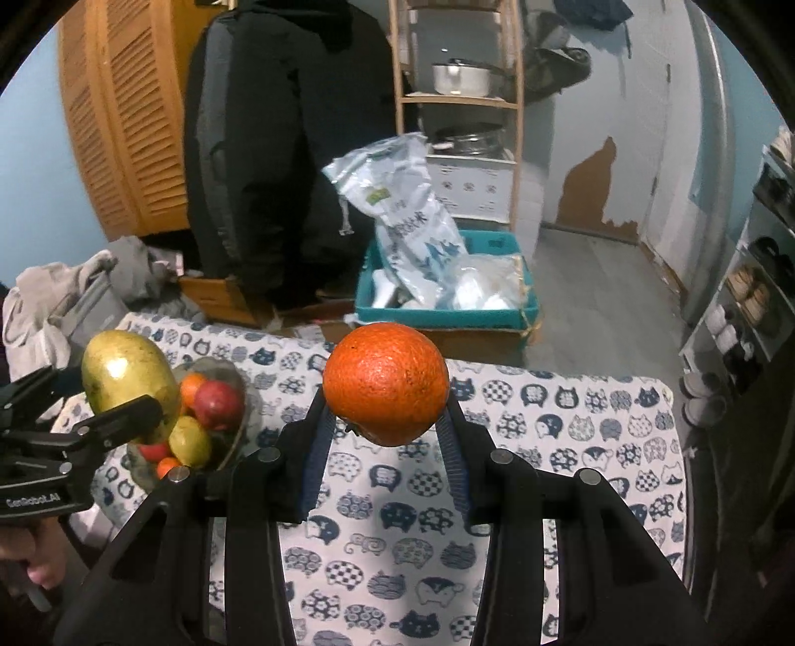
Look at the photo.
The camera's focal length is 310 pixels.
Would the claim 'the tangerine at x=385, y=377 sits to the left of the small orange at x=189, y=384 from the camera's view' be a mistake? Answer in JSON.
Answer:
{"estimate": "yes"}
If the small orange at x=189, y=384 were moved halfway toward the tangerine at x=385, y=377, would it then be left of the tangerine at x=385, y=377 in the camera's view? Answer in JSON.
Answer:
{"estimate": "yes"}
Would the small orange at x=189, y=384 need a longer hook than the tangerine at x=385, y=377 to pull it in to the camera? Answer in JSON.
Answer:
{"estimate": "yes"}
